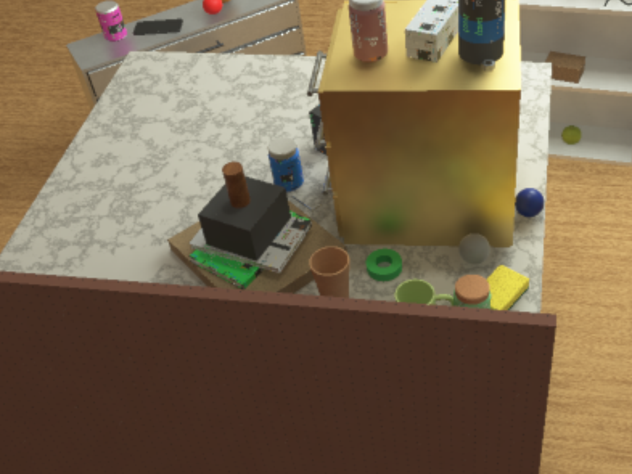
Q1. Work out how far the jar at pixel (285, 163) is from the camera's viewpoint.
A1. 1.73 m

Q2. Can you tell how far the ball at pixel (473, 248) is from the camera?
A2. 1.55 m

Q3. Depth reading at the cup at pixel (327, 265)?
A3. 1.54 m

Q4. Guess how far the point at (201, 243) is from the lens.
A4. 1.63 m

Q5. Check whether the distance from the camera to the point at (459, 241) exceeds 1 m. Reply YES or NO.
A5. YES

Q6. dist the ball at pixel (473, 248) to the point at (459, 241)?
A6. 0.07 m

Q7. How far do you reckon the cup at pixel (327, 265) is from the jar at pixel (285, 163)?
A7. 0.29 m

